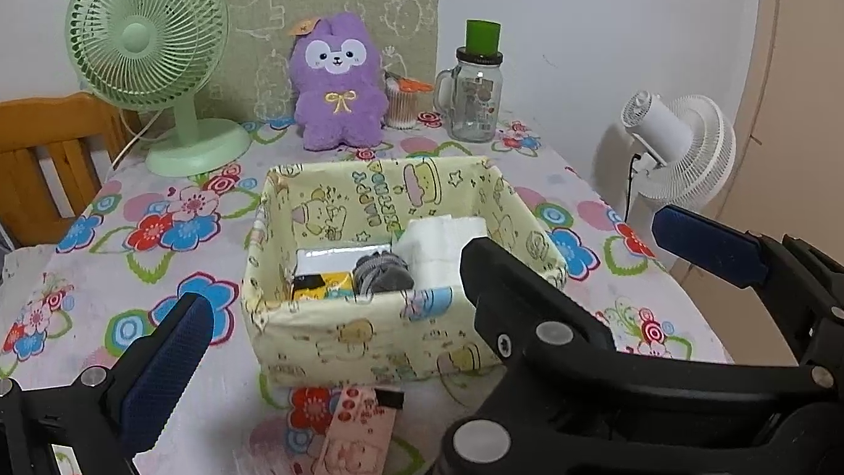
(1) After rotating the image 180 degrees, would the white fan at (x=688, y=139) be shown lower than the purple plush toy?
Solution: no
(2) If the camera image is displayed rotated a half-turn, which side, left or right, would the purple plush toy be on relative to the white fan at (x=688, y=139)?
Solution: right
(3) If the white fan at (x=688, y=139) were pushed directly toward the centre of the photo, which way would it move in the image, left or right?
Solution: left
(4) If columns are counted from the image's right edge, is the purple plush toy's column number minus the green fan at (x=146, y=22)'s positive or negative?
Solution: negative
